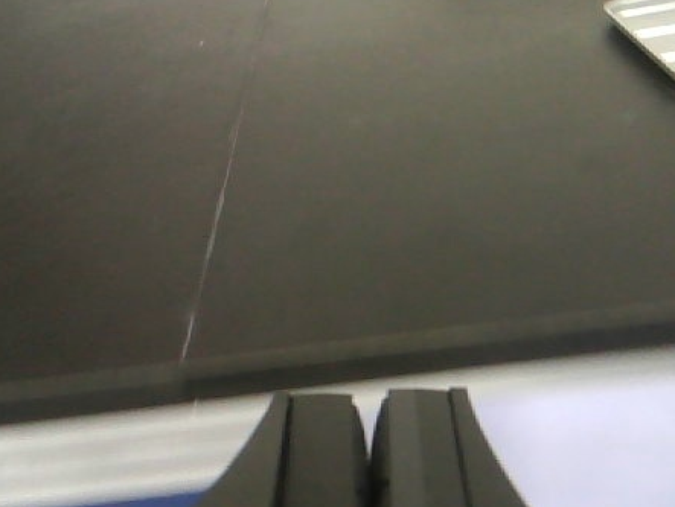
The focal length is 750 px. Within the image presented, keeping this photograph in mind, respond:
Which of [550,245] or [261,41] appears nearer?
[550,245]

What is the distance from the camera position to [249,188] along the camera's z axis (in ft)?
1.425

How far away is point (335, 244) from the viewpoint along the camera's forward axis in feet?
1.227

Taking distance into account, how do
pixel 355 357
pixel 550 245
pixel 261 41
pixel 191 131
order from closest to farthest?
pixel 355 357, pixel 550 245, pixel 191 131, pixel 261 41

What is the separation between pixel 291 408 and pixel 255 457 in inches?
0.58

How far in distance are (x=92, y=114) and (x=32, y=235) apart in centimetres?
16.0

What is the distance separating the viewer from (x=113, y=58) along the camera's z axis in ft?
2.139

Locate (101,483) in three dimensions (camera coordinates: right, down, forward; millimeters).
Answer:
(-120, 118, 392)

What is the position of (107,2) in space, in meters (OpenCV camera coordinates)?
(-0.240, -0.263, 0.800)

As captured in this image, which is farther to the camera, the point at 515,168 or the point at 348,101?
the point at 348,101

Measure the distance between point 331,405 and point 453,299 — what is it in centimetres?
22.1

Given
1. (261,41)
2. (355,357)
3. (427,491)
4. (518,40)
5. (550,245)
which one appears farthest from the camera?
(261,41)

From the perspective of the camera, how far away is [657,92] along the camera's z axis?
1.473 ft

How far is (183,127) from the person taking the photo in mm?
517

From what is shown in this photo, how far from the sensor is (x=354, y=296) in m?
0.340

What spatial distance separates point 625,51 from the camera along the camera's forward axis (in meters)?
0.505

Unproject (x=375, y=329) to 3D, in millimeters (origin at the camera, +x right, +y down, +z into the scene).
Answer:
(17, 33, 320)

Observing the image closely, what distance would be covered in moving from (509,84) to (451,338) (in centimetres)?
24.5

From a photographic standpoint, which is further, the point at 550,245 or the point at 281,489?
the point at 550,245

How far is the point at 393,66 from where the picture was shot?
54.7cm

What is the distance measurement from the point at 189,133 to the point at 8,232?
133 millimetres

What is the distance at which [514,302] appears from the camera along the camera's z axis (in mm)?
320

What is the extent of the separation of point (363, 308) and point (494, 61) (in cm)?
27.2
